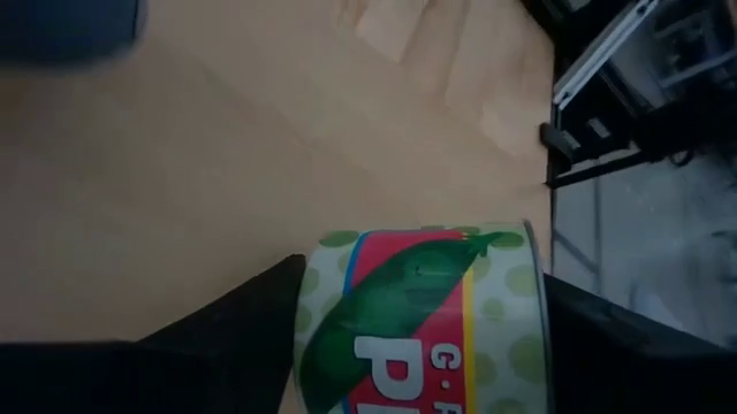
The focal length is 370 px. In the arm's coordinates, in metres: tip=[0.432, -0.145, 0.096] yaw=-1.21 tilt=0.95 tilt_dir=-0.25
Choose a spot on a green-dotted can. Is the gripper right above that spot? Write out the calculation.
Green-dotted can: pixel (420, 322)
Spot straight below the gripper: (405, 275)
Gap right in the image ≈ -0.019 m, after correcting for the viewing angle (in raw pixels, the point is right of the landing spot)
Gap up in the image ≈ -0.016 m
Image right, in the arm's axes = (cos(yaw), sin(yaw)) = (cos(-1.21), sin(-1.21)) = (0.353, -0.936)
Image up, in the arm's axes = (-sin(yaw), cos(yaw)) = (0.936, 0.353)
Move = gap right × image right + gap up × image up = -0.019 × (0.353, -0.936) + (-0.016) × (0.936, 0.353) = (-0.022, 0.012) m
Goal = tip + move = (0.432, -0.145) + (-0.022, 0.012) = (0.410, -0.133) m
Length of the move = √((-0.022)² + 0.012²) = 0.025 m
Lined up (within 0.02 m)? 0.025 ≥ 0.02, so no
